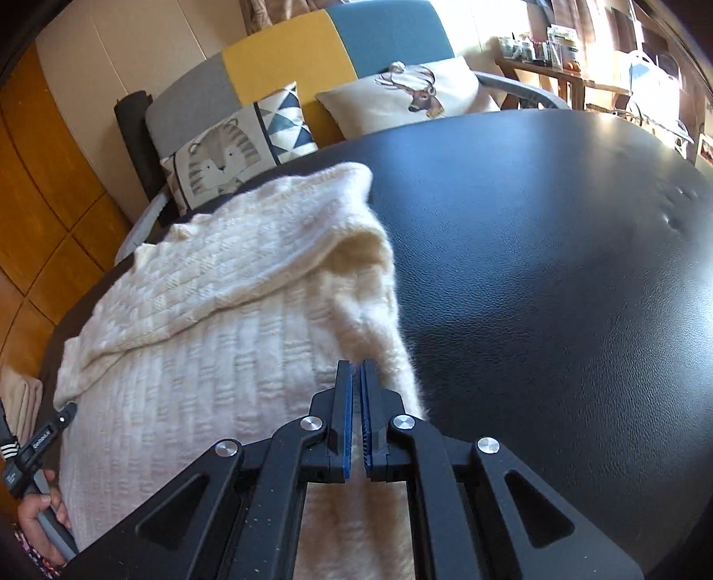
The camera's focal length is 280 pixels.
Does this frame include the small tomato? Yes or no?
no
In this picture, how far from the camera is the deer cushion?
24.9 in
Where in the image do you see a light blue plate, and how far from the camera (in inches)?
not found
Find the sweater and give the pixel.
(200, 334)
